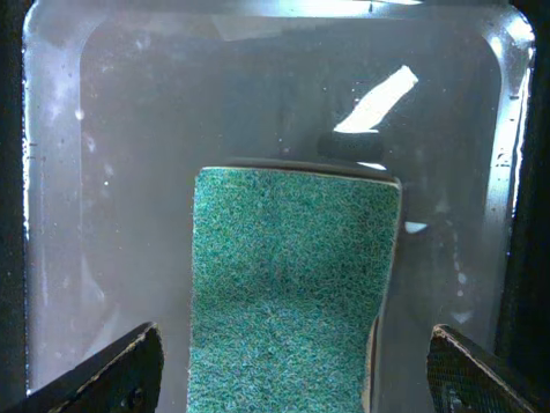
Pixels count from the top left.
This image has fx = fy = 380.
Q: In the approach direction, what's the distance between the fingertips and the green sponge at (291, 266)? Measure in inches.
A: About 0.6 in
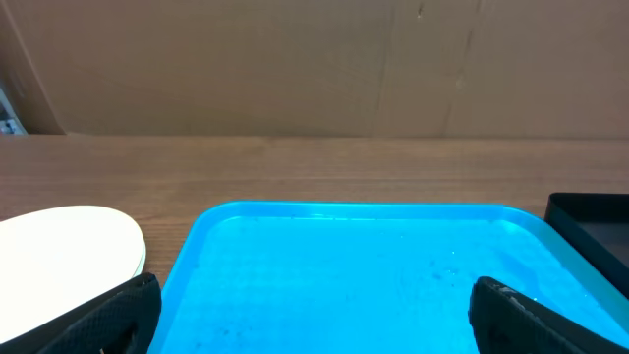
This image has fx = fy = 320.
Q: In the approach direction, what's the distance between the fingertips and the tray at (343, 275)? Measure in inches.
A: About 6.6 in
